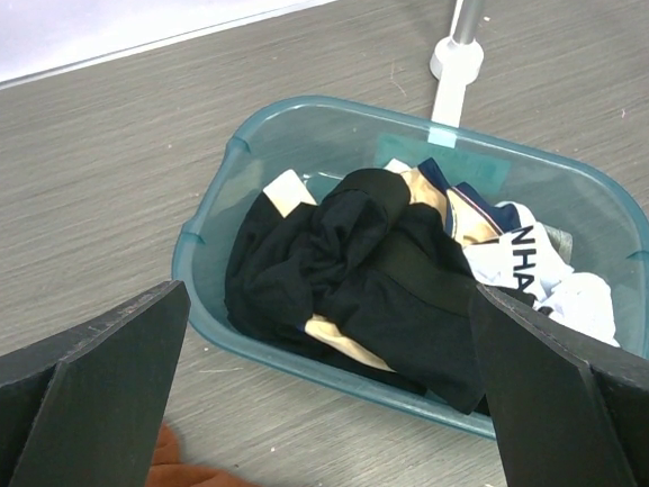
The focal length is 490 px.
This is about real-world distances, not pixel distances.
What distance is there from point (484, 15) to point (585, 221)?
1.137ft

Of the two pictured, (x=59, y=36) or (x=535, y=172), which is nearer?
(x=535, y=172)

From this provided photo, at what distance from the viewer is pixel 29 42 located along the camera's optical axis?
56.1cm

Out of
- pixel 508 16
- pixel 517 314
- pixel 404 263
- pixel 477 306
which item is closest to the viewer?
pixel 517 314

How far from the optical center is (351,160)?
0.486 metres

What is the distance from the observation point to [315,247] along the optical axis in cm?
37.5

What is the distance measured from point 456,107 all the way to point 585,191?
17.5 cm

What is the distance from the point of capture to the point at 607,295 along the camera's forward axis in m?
0.376

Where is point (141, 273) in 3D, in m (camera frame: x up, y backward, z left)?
(-0.029, -0.459, 0.172)

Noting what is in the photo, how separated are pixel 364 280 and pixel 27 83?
1.580ft

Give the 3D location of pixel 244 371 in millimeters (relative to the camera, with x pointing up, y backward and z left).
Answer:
(-110, -418, 68)

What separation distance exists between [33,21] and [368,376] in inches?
20.97

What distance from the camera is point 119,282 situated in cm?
45.5

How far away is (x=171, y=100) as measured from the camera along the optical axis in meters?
0.559

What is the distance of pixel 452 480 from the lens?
0.380m

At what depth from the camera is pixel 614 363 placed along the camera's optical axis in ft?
0.275

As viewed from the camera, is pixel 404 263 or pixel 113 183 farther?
pixel 113 183
